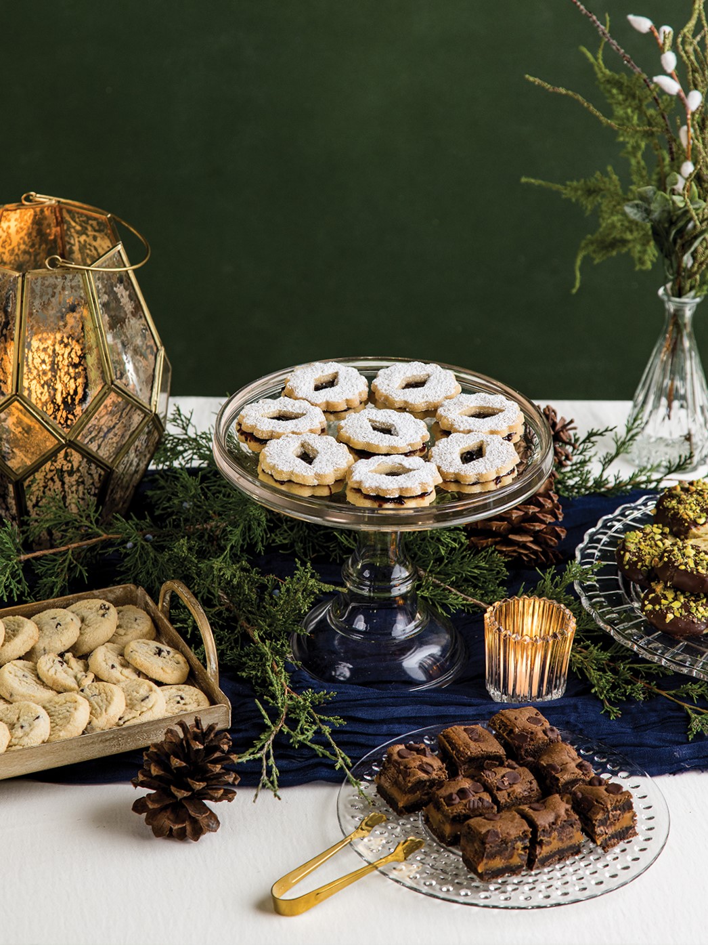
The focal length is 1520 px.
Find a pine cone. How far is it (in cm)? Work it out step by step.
Pixel: (186, 780)
Edges: (162, 835), (210, 725)
Size in pixels = sqrt((210 - 162)**2 + (835 - 725)**2) = 120 px
Actual size ~ 8.4 cm
Distance = focal length * actual size / size in pixels = 1520 * 8.4 / 120 = 106.4 cm
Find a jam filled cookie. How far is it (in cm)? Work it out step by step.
Pixel: (481, 416)
Edges: (437, 412), (523, 420)
Size in pixels = sqrt((523 - 437)**2 + (420 - 412)**2) = 86 px
Actual size ~ 7.2 cm
Distance = focal length * actual size / size in pixels = 1520 * 7.2 / 86 = 127.3 cm
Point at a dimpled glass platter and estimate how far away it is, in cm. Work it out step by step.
Pixel: (524, 885)
Edges: (342, 832), (662, 846)
Size in pixels = sqrt((662 - 342)**2 + (846 - 832)**2) = 320 px
Actual size ~ 21.7 cm
Distance = focal length * actual size / size in pixels = 1520 * 21.7 / 320 = 103.1 cm
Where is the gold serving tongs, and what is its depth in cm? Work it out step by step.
Pixel: (344, 880)
Edges: (274, 902), (413, 836)
Size in pixels = sqrt((413 - 274)**2 + (902 - 836)**2) = 154 px
Actual size ~ 10.4 cm
Distance = focal length * actual size / size in pixels = 1520 * 10.4 / 154 = 102.6 cm
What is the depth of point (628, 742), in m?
1.15
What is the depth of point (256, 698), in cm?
119.5
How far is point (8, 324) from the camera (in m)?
1.31
